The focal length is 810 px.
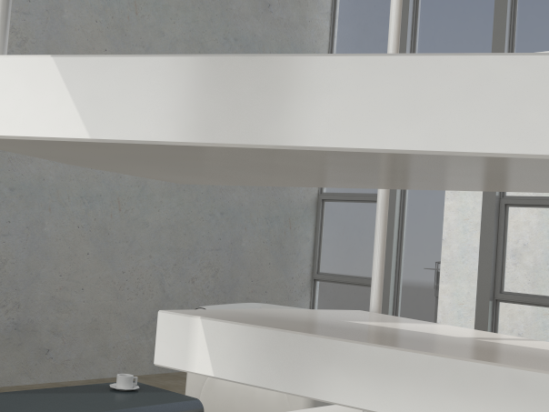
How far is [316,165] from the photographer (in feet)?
1.94

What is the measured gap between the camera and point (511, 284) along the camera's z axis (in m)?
6.61

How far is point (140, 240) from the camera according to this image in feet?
20.2

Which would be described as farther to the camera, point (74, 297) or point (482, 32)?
point (482, 32)

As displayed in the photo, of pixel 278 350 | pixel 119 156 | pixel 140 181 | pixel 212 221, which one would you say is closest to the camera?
pixel 119 156

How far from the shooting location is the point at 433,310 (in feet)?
23.0

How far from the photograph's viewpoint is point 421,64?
482 millimetres

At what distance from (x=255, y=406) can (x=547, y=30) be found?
4056mm

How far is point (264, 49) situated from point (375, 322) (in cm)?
643

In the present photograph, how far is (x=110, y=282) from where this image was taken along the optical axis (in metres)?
5.93

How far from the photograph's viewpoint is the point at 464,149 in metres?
0.47

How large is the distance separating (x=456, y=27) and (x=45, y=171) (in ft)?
12.4

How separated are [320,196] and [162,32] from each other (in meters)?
2.42

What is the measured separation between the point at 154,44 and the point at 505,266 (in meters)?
3.32

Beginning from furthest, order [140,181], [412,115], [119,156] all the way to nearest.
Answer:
[140,181] > [119,156] > [412,115]

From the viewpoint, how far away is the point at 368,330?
0.85 meters

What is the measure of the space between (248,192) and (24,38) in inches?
98.5

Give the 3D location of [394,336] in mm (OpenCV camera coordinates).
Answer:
(118, 129, 812)

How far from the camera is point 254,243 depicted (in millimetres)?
7170

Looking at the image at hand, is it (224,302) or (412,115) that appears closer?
(412,115)

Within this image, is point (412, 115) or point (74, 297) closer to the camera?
point (412, 115)

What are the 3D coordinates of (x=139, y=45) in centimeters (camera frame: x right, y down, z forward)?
(-103, -123, 609)

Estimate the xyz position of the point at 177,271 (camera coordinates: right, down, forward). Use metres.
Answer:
(-0.78, 0.53, 6.46)
